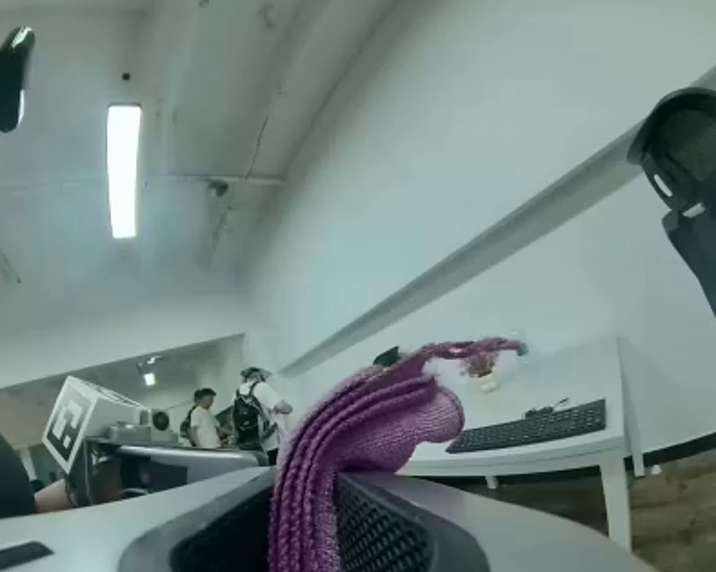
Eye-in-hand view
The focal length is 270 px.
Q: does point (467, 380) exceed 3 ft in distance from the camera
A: Yes.
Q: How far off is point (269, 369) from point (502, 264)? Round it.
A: Approximately 9 ft.
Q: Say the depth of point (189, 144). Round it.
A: About 6 ft.
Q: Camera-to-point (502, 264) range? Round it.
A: Approximately 5 ft.
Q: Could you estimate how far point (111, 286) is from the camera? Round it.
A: It's roughly 8 ft from the lens.
